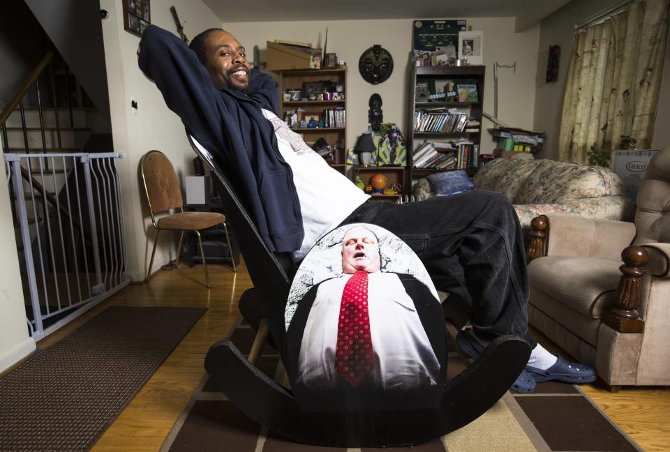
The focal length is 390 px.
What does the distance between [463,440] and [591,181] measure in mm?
1958

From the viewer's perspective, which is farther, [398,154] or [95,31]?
[398,154]

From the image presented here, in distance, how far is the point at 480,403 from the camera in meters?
1.13

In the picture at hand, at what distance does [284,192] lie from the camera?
3.86ft

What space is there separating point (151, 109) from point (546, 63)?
4189 mm

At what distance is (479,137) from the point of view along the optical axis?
452cm

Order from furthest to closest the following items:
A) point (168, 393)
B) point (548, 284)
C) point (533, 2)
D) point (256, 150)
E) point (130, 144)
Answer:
point (533, 2) → point (130, 144) → point (548, 284) → point (168, 393) → point (256, 150)

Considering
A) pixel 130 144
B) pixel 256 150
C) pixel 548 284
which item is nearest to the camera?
pixel 256 150

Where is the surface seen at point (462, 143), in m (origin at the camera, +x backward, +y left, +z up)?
(-4.58, -1.48, 0.96)

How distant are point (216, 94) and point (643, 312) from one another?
162cm

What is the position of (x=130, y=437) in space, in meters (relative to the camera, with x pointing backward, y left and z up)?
(-1.28, 0.66, -0.68)

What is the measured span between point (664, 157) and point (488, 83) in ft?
10.3

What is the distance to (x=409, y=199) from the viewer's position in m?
4.80

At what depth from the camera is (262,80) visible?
1521 mm

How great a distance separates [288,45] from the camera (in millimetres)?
4480

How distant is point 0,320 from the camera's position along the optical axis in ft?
5.33

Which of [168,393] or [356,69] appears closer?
[168,393]

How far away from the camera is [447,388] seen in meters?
1.10

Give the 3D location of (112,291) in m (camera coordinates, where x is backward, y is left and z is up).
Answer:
(-2.59, 1.46, -0.43)

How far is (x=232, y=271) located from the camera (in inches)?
123

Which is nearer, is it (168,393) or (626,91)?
(168,393)

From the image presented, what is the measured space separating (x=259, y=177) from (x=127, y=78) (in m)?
2.14

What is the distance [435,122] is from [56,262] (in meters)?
4.05
